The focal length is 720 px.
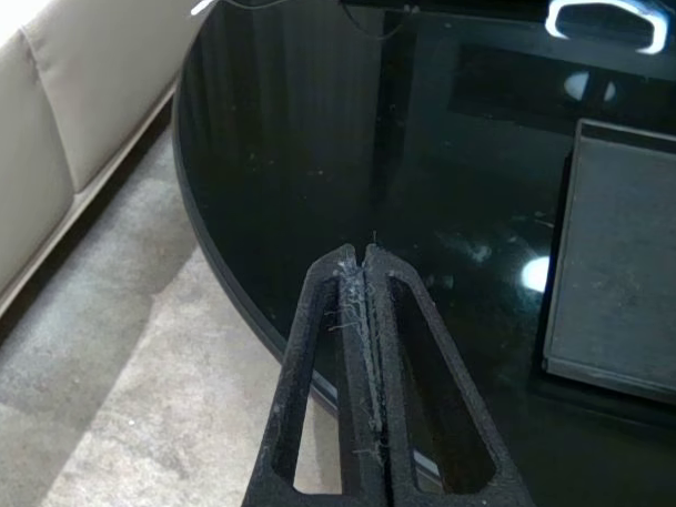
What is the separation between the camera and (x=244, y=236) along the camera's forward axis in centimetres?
51.6

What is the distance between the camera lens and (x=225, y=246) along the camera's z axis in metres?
0.51

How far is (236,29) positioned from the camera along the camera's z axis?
72.7cm

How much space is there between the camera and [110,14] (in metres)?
0.98

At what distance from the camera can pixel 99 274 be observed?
1.08 m

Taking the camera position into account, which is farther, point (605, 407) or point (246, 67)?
point (246, 67)

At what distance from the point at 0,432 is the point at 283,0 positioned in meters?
0.63

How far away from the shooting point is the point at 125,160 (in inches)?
49.66

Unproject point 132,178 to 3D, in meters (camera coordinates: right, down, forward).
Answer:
(-0.351, -0.128, 1.232)

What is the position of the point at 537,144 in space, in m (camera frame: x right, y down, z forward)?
(0.161, -0.087, 0.602)

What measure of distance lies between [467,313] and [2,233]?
24.62 inches

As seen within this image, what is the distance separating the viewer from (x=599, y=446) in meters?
0.40

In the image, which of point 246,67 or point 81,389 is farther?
point 81,389

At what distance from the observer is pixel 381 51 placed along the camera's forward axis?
0.70m

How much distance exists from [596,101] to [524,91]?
0.06 m

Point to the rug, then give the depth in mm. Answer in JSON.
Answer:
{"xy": [53, 478], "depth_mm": 845}

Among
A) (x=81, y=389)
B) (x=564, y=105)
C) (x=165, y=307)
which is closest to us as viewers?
(x=564, y=105)

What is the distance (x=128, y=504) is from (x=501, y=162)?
22.71 inches
